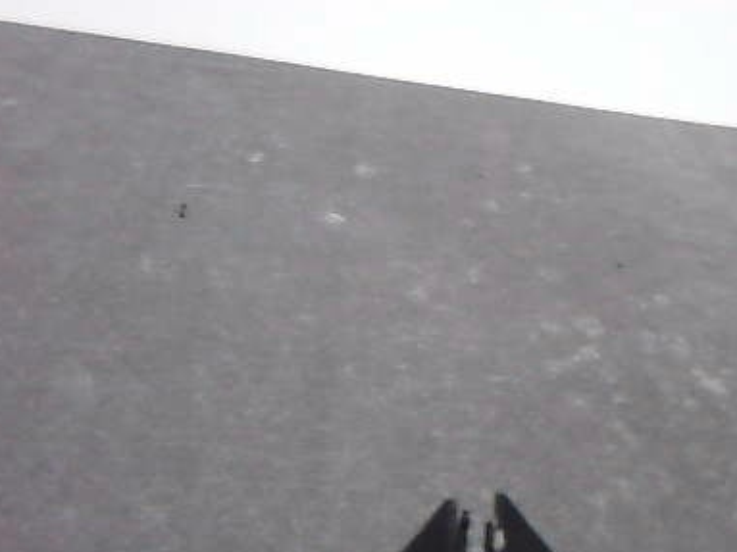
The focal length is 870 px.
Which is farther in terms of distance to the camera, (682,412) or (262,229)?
(262,229)

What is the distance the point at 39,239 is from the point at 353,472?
20.3 cm

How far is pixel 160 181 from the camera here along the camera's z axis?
497 millimetres

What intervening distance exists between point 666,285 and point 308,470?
0.838 ft

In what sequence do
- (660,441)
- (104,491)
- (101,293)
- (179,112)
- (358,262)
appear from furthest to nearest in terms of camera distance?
(179,112) → (358,262) → (101,293) → (660,441) → (104,491)

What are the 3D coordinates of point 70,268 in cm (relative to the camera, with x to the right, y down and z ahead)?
(-13.0, -0.3, 40.5)

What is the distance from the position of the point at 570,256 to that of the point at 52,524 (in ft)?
1.01

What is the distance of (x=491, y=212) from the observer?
0.53 metres

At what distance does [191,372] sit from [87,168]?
0.639 ft

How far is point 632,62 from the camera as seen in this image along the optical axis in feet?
2.40

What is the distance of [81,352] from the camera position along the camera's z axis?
1.156ft

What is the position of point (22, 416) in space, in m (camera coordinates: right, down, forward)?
(-0.118, 0.049, 0.317)

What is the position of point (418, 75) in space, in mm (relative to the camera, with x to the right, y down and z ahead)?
(42, -166, 734)

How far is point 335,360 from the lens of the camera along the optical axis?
370mm

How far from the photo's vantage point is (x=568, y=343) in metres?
0.40

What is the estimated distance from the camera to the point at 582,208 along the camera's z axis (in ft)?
1.81

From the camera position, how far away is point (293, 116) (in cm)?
62.1

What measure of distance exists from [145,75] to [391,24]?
196mm

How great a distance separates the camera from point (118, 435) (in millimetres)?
314

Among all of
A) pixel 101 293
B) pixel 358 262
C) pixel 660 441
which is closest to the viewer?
pixel 660 441

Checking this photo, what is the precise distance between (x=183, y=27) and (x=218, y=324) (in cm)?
40.1

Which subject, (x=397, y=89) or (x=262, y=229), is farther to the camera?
(x=397, y=89)

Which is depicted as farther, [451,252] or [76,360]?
[451,252]
